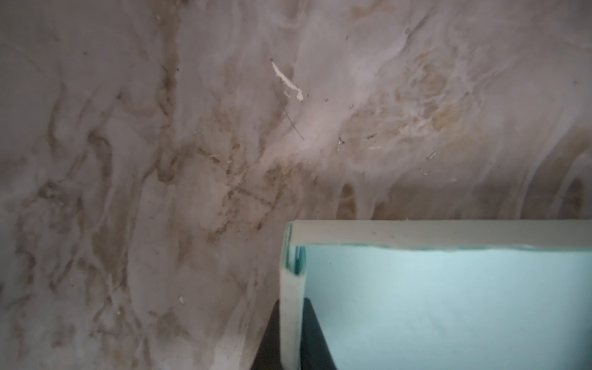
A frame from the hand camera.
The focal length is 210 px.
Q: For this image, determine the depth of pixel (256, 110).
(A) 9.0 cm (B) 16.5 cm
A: (A) 9.0 cm
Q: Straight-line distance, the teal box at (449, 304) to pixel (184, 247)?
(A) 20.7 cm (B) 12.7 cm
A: (B) 12.7 cm
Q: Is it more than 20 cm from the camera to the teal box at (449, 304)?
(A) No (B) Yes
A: (A) No
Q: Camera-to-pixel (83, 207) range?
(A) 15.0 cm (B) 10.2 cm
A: (B) 10.2 cm
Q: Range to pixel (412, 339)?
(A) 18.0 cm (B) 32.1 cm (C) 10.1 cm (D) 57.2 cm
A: (C) 10.1 cm
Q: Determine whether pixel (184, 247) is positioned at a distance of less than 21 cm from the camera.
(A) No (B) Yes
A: (B) Yes
